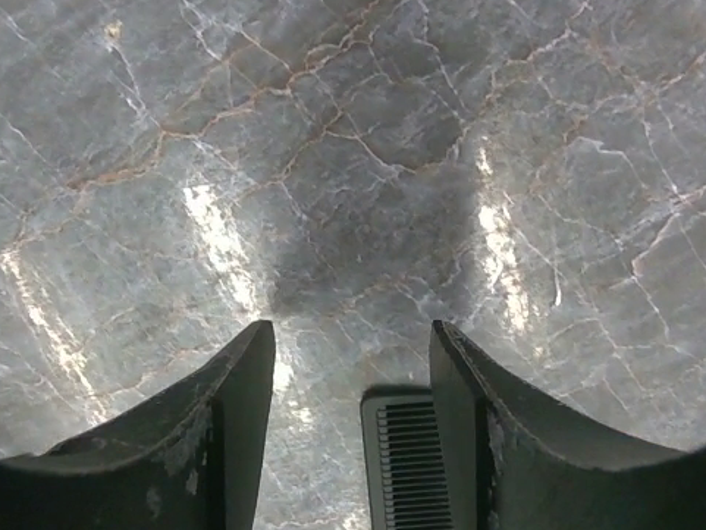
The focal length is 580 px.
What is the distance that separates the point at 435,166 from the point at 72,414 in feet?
0.435

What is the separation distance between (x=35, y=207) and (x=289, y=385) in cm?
8.5

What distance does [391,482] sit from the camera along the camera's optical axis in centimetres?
18.1

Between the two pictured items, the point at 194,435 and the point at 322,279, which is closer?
the point at 194,435

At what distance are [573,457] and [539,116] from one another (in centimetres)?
9.4

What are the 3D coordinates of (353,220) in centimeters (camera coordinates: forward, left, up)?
(15.1, 0.0, 1.2)

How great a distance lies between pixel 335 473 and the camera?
0.181 meters

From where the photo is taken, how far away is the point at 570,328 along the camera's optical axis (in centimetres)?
15.9

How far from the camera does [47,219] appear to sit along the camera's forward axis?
15.4 cm

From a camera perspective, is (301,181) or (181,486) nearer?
(181,486)

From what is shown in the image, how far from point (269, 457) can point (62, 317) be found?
0.074m

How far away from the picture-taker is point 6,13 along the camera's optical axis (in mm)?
136

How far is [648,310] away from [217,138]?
0.406 ft

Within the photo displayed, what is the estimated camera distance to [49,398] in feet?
0.577

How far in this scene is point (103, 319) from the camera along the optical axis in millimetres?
165

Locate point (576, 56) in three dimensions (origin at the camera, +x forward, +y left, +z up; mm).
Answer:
(133, -53, 49)

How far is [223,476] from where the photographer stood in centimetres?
9.3

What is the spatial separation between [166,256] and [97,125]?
1.48 inches

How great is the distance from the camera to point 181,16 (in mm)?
134

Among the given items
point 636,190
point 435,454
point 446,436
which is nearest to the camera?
point 446,436

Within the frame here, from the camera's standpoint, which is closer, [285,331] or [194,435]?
[194,435]

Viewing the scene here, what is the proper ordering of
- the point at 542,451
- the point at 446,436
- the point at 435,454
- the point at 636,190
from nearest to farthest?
the point at 542,451 < the point at 446,436 < the point at 636,190 < the point at 435,454

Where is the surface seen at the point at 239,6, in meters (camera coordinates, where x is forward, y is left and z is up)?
(0.133, 0.026, 0.060)
